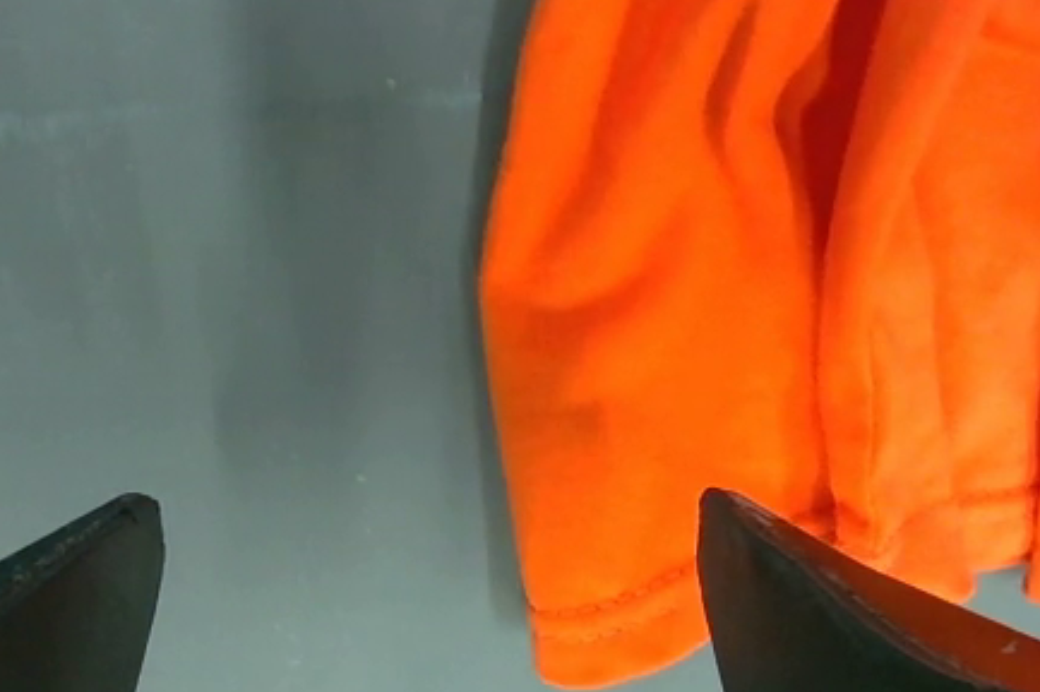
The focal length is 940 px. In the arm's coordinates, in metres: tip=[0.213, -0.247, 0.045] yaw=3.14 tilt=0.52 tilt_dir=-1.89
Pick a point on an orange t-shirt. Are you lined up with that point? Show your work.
Orange t-shirt: pixel (793, 176)
Going straight down, the gripper lands at: (395, 429)
Error right in the picture ≈ 0.066 m
Error up in the picture ≈ 0.048 m
Picture right, in the arm's axes = (cos(yaw), sin(yaw)) = (cos(3.14), sin(3.14)) = (-1.000, 0.002)
Picture up, in the arm's axes = (-sin(yaw), cos(yaw)) = (-0.002, -1.000)
Move = error right × picture right + error up × picture up = 0.066 × (-1.000, 0.002) + 0.048 × (-0.002, -1.000) = (-0.066, -0.048) m
Target = tip + move = (0.213, -0.247) + (-0.066, -0.048) = (0.147, -0.295) m
Distance to move = √((-0.066)² + (-0.048)²) = 0.082 m
Lined up (within 0.02 m)? 0.082 ≥ 0.02, so no
